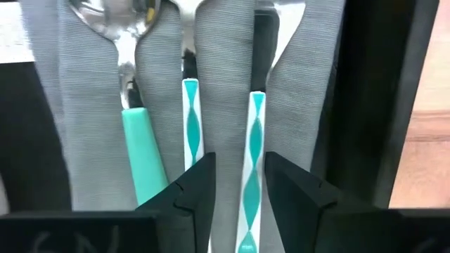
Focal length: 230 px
If columns are counted from the image's right edge, is the knife at (254, 140)'s column number minus the teal-handled spoon at (137, 147)'s positive or negative?
(A) negative (B) positive
A
Tapping the teal-handled spoon at (137, 147) on its left side as the camera sees it: will that move the teal-handled spoon at (137, 147) away from the knife at (254, 140)?
(A) yes (B) no
B
